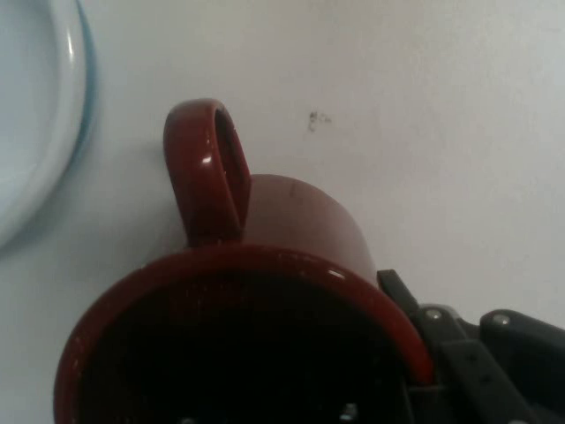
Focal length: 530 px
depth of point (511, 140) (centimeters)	23.6
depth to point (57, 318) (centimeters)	26.5
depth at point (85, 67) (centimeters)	18.9
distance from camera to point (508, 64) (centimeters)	23.2
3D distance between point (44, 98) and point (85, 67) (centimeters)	7.1
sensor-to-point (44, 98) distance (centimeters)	24.7
